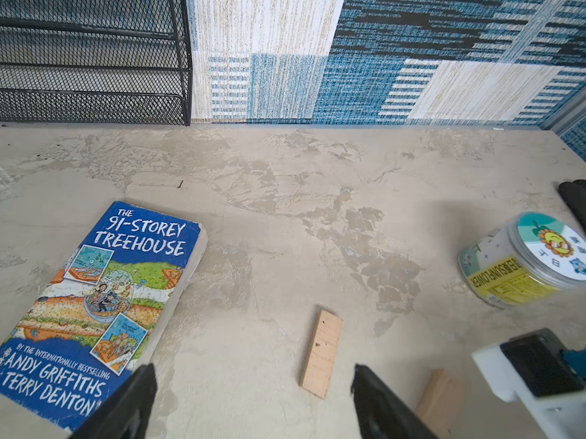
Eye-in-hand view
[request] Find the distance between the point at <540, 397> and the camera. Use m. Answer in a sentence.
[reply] The distance from the camera to the point at <540, 397> is 0.190 m.
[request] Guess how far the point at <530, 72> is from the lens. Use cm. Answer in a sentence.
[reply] Looking through the camera, the point at <530, 72> is about 55.2 cm away.
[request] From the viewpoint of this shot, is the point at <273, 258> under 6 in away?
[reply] no
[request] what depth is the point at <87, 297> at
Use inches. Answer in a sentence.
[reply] From the lens, the point at <87, 297> is about 9.0 in away.
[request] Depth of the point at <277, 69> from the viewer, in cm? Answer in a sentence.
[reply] Looking through the camera, the point at <277, 69> is about 42.2 cm away.
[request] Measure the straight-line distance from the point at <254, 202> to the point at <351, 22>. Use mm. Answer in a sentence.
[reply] The actual distance between the point at <254, 202> and the point at <351, 22> is close to 301 mm.
